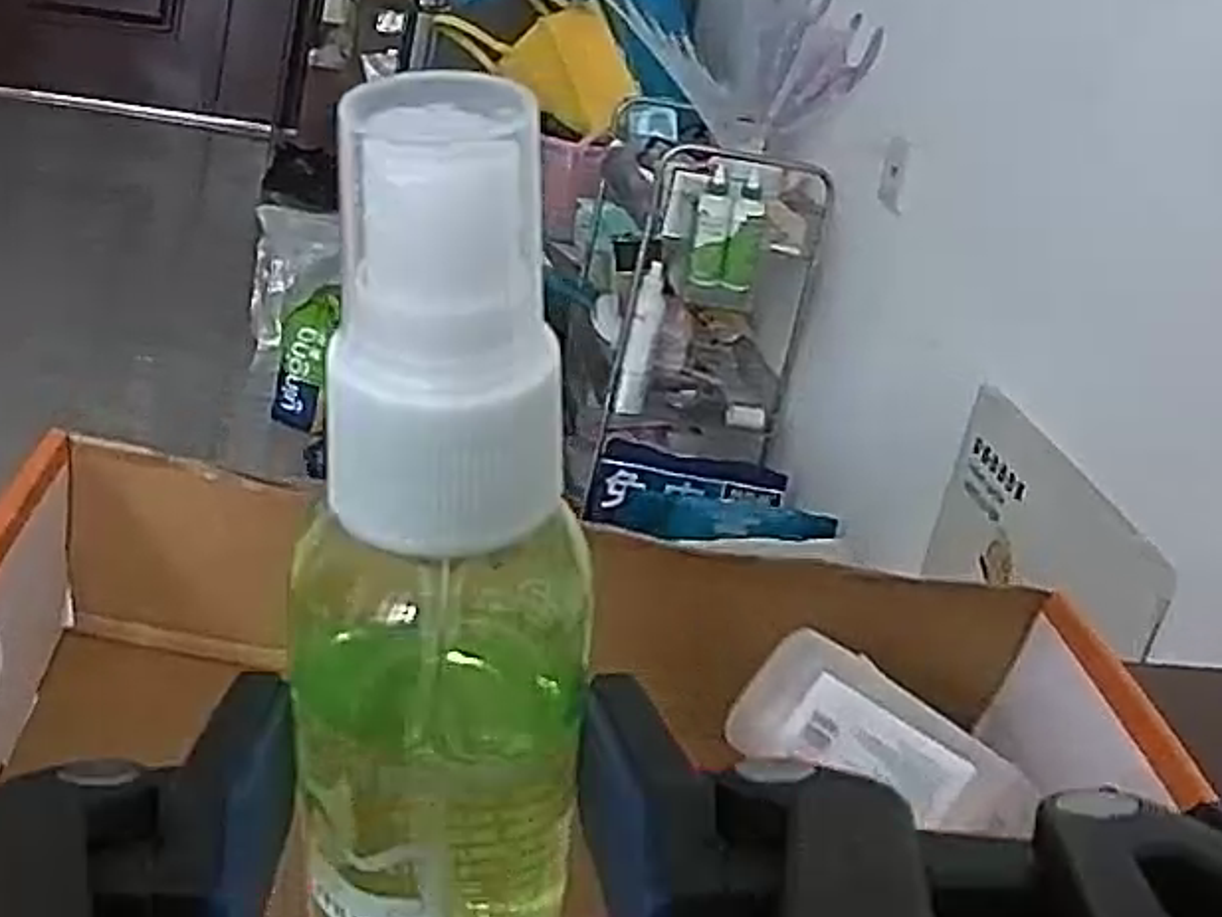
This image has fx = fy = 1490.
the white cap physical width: 0.016m
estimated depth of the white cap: 0.120m
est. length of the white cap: 0.041m
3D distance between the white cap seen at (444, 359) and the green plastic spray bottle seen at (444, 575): 0.020m
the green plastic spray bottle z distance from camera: 0.127m
